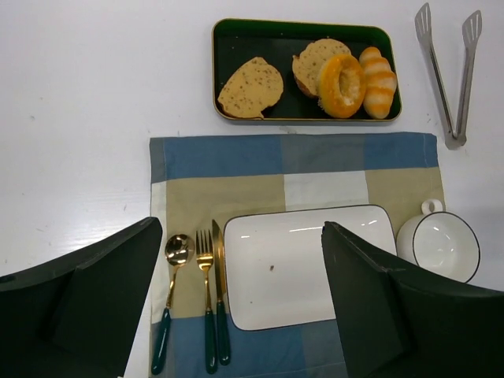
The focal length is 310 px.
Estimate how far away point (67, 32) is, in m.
0.490
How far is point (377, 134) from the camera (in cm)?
51.0
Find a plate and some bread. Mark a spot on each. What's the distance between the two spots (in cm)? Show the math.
Plate: at (276, 268), depth ≈ 44.6 cm
Bread: at (254, 88), depth ≈ 48.0 cm
Difference in the image plane ≈ 27.2 cm
Depth difference = 48.0 - 44.6 = 3.4 cm
Total distance = √(difference in the image plane² + depth difference²) = √(27.2² + 3.4²) = 27.4 cm
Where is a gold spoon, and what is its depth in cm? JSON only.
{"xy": [179, 251], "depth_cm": 42.4}
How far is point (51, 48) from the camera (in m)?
0.481
